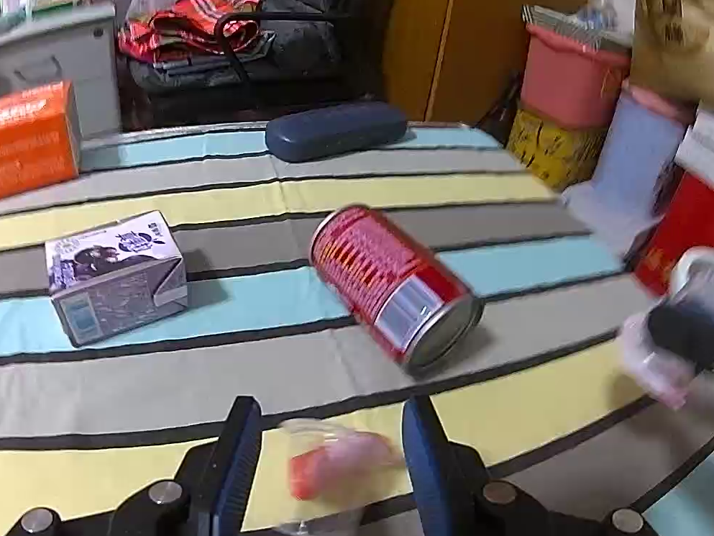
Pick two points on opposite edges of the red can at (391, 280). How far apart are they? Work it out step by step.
Actual size ≈ 4.6 cm
Edge pixels: (354, 314), (426, 248)
Apparent size = √((426 - 354)² + (314 - 248)²) = 98 px
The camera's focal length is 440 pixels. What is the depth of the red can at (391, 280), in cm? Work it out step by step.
Distance from the camera = focal length × actual size / apparent size = 440 × 4.6 / 98 = 20.7 cm
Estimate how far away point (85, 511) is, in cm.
14.3
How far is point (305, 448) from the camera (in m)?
0.174
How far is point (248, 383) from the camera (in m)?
0.200
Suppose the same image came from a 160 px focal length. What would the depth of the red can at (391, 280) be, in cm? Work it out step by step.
Distance from the camera = focal length × actual size / apparent size = 160 × 4.6 / 98 = 7.5 cm
